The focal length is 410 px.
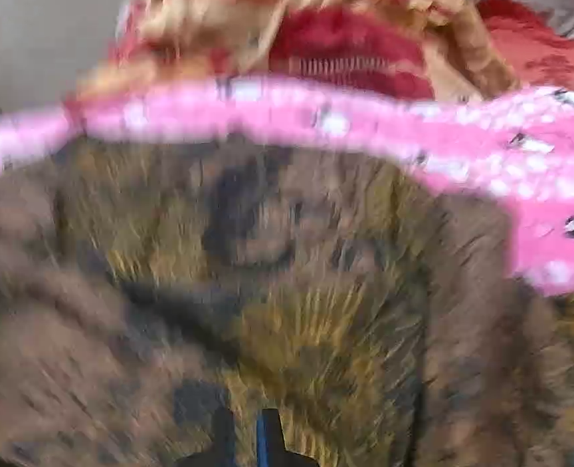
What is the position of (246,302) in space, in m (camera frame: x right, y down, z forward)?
(-0.019, 0.033, 0.193)

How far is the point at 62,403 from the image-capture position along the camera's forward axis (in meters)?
0.154

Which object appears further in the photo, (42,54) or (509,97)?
(42,54)

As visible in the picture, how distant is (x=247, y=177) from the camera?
0.840 ft

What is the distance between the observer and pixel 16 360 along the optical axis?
177 mm

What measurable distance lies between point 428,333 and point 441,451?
5.1 centimetres

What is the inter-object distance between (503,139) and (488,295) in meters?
0.223

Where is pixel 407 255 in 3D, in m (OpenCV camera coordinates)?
(0.058, 0.009, 0.191)

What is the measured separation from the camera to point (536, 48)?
0.634 meters

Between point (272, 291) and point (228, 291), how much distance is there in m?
0.022

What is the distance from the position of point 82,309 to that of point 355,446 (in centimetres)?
15.9

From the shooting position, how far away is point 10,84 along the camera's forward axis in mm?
1361

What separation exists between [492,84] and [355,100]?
0.401 metres

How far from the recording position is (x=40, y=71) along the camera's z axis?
1.327 m

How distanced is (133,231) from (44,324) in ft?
0.253

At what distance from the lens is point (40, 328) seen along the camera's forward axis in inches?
7.66

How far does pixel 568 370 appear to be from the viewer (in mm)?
154

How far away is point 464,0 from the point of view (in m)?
0.653

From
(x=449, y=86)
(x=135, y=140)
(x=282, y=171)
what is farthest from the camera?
(x=449, y=86)

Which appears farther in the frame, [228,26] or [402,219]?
[228,26]

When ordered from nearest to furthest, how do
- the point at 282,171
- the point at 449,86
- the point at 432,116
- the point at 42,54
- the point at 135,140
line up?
the point at 282,171 < the point at 135,140 < the point at 432,116 < the point at 449,86 < the point at 42,54

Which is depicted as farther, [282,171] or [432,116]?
[432,116]

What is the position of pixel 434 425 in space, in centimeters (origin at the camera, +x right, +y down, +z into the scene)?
(5.6, 6.7, 13.1)
